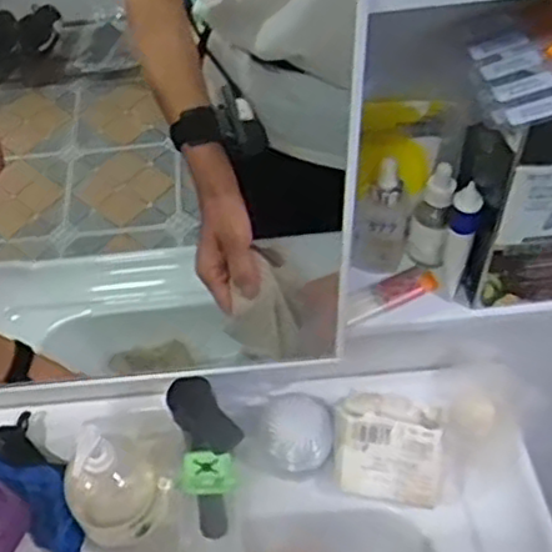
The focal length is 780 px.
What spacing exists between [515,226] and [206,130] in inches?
13.41

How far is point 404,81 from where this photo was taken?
1.649 ft

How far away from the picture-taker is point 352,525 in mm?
794

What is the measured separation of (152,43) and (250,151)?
14.4 centimetres

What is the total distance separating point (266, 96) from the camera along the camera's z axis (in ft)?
2.819

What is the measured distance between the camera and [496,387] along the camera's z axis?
0.825 m

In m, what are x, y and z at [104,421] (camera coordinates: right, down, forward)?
(-0.175, 0.145, 0.808)

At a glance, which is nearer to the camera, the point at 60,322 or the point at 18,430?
the point at 18,430

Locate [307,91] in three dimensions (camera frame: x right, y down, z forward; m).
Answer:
(0.034, -0.199, 0.832)

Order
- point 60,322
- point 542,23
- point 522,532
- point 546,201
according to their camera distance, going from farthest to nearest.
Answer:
point 60,322
point 522,532
point 546,201
point 542,23

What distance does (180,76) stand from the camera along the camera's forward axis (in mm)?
737

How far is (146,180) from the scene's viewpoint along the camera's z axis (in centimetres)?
209.8

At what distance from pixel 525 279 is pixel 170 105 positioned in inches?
14.39

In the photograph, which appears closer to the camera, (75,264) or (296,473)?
(296,473)

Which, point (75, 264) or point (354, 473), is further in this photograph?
point (75, 264)

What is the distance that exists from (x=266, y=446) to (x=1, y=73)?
1.922 meters

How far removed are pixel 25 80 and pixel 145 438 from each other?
5.763 ft

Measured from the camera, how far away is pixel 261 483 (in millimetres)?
780

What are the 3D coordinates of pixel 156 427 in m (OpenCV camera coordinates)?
(-0.123, 0.152, 0.817)

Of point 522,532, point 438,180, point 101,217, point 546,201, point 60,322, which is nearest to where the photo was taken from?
point 546,201

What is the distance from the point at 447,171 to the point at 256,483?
377mm

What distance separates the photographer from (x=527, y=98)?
0.427 meters

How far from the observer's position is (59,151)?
6.964 ft
